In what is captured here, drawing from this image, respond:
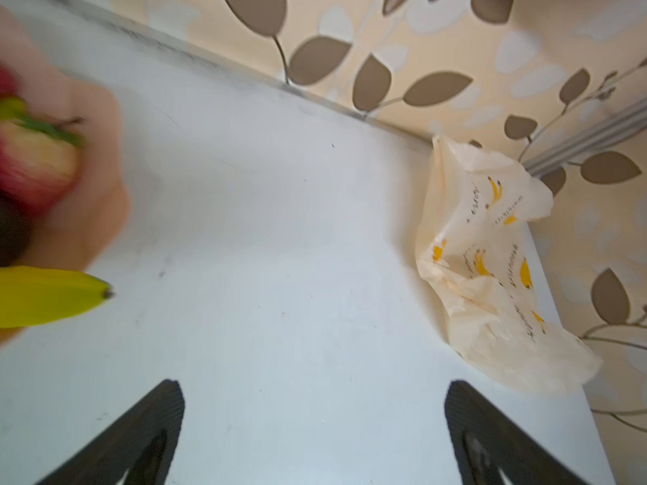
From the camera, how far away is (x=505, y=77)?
47.6cm

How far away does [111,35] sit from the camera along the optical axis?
0.295 metres

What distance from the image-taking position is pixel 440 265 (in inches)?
15.36

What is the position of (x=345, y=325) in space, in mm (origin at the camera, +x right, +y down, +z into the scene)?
(26, 96, 336)

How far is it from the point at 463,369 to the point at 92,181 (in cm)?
50.2

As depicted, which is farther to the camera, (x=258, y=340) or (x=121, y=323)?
(x=258, y=340)

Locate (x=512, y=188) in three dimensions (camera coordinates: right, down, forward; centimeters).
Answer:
(31.9, -8.6, 47.0)

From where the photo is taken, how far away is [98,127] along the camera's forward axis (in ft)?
0.705

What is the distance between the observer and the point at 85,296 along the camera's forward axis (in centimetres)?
14.9

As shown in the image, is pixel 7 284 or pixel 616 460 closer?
pixel 7 284

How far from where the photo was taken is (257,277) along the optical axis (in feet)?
0.974

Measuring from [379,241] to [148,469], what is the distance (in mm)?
363

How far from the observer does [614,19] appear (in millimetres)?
403

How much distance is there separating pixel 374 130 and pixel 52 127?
0.428m

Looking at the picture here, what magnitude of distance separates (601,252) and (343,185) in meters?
0.633

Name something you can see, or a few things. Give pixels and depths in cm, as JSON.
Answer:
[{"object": "dish", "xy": [97, 176], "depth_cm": 21.5}]

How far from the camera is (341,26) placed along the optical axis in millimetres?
371

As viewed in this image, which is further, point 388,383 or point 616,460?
point 616,460
